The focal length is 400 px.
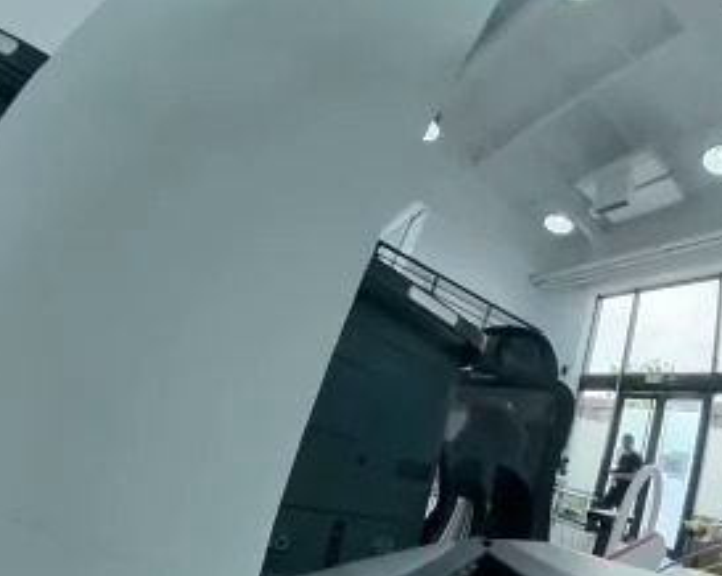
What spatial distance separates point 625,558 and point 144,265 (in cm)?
30.6

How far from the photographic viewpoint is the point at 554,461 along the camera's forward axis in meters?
0.852

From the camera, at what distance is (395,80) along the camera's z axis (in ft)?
0.816

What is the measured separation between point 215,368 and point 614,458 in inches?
244.04

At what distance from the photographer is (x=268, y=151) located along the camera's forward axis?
214 mm

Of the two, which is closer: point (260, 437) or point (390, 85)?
point (260, 437)

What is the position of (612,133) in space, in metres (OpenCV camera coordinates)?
(3.195, -2.213, 4.530)

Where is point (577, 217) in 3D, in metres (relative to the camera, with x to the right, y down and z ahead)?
(3.541, -1.285, 6.022)

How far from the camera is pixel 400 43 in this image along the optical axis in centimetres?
25.5

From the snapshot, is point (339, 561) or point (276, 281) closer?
point (276, 281)

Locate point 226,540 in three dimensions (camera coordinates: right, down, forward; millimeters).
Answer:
(-71, 117, 174)

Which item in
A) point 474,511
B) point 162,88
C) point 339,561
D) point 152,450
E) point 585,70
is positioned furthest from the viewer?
point 585,70

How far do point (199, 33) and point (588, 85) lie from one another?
539.0 cm

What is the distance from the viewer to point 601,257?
5.857 meters

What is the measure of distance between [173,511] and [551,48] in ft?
17.693

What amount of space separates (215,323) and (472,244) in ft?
22.246

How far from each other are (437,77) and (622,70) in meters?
4.992

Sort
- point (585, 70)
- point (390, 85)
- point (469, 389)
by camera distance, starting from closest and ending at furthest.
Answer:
point (390, 85)
point (469, 389)
point (585, 70)

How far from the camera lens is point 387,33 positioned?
0.828ft

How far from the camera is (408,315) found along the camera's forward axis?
28.08 inches

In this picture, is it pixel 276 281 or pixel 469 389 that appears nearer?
pixel 276 281

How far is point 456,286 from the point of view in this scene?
6.298m

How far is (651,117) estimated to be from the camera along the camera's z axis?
396.7 cm
